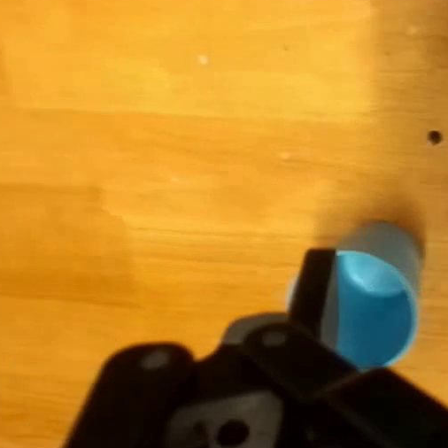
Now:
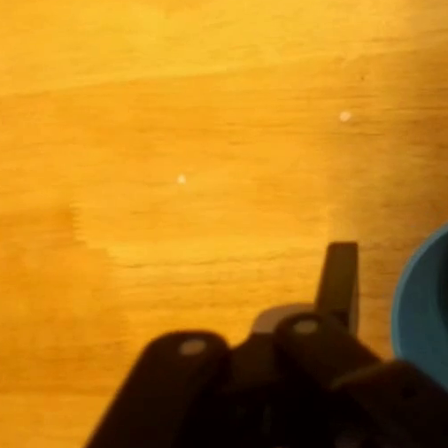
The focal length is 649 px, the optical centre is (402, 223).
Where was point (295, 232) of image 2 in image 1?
[248, 221]
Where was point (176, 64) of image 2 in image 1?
[175, 106]
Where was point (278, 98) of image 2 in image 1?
[242, 138]
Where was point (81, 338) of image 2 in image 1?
[103, 270]
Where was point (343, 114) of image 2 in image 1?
[282, 154]
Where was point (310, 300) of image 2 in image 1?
[256, 264]
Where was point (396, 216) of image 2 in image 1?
[312, 220]
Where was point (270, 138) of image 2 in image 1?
[235, 162]
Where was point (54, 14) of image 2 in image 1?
[90, 59]
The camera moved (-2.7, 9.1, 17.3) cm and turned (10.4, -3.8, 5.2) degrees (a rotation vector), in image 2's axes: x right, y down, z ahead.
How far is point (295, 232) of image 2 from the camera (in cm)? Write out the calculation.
In image 1: (248, 221)
Lens distortion: small
Corrected for the turn = (248, 221) rotated by (-10.4, 3.8, -5.2) degrees = (296, 351)
Shift in y = 351 - 232 = 119 px
Pixels from centre = 351 - 223 = 128 px
Depth = (focal length × move down - pixels from centre × move ahead) / shift = (649 × 9.1 - 128 × 17.3) / 119 = (5905.9 - 2214.4) / 119 = 3691.5 / 119 = 31.0 cm
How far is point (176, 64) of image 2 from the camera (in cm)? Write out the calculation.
In image 1: (175, 106)
Lens distortion: small
Corrected for the turn = (175, 106) rotated by (-10.4, 3.8, -5.2) degrees = (221, 244)
Shift in y = 244 - 64 = 180 px
Pixels from centre = 244 - 223 = 21 px
Depth = (focal length × move down - pixels from centre × move ahead) / shift = (649 × 9.1 - 21 × 17.3) / 180 = (5905.9 - 363.3) / 180 = 5542.6 / 180 = 30.8 cm
